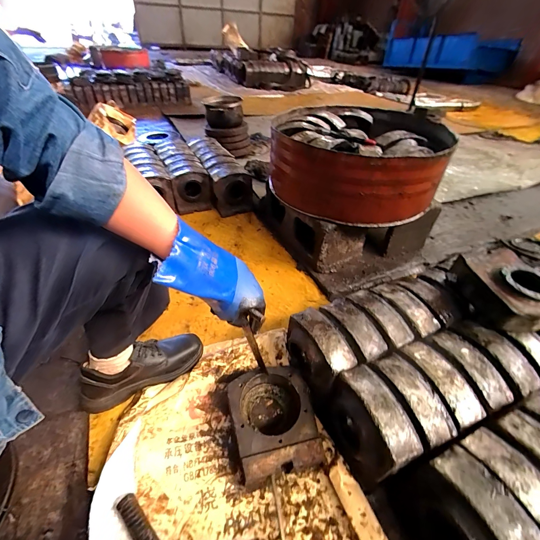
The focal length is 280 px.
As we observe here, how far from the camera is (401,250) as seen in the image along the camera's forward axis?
977 millimetres

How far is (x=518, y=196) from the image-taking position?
1280 mm

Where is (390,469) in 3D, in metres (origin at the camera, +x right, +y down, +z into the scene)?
(0.183, 0.302, 0.429)

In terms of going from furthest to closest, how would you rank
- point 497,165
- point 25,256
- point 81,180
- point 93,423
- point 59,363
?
point 497,165 → point 59,363 → point 93,423 → point 25,256 → point 81,180

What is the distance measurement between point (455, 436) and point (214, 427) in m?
0.439

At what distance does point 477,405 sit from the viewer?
481 mm

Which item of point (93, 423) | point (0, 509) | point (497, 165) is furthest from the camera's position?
point (497, 165)

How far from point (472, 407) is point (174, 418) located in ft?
1.813

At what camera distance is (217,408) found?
0.616 m

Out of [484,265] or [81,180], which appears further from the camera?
[484,265]

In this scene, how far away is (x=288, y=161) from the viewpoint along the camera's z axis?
839 millimetres

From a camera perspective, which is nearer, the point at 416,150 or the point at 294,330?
the point at 294,330

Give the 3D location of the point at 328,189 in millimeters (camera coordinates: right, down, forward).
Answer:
(160, -220, 771)

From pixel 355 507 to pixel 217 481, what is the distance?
0.792ft

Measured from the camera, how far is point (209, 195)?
1.247m

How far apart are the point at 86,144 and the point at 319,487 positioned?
63.8 cm

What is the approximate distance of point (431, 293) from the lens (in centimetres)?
66.1

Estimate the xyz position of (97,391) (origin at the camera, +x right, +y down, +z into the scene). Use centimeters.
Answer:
(-35.1, 24.7, 57.5)

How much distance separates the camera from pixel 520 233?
3.623 ft

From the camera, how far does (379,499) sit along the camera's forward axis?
1.678ft

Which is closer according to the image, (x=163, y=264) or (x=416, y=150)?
(x=163, y=264)

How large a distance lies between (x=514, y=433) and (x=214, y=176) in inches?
45.00

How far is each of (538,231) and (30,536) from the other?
1687 mm
